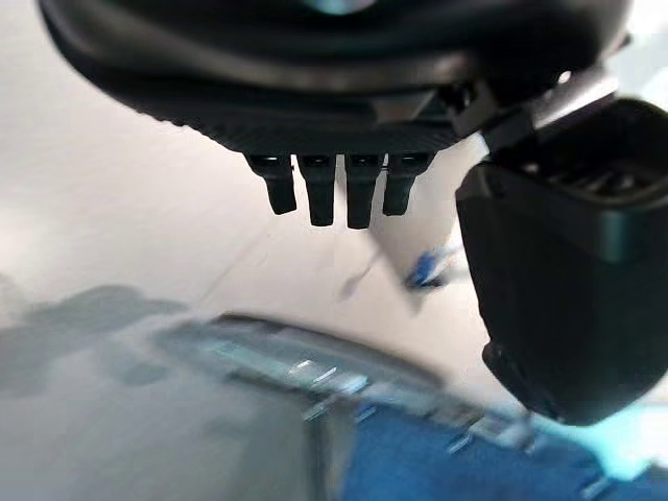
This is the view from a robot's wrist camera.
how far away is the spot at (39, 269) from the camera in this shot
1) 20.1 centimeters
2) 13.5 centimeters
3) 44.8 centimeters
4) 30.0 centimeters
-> 3
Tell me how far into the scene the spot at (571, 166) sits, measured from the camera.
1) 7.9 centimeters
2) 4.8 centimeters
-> 2
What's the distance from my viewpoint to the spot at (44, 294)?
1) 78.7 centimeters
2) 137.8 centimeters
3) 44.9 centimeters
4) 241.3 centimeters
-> 3
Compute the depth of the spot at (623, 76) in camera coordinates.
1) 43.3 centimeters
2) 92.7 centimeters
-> 1
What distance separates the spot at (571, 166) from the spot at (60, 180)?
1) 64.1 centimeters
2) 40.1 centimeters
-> 1
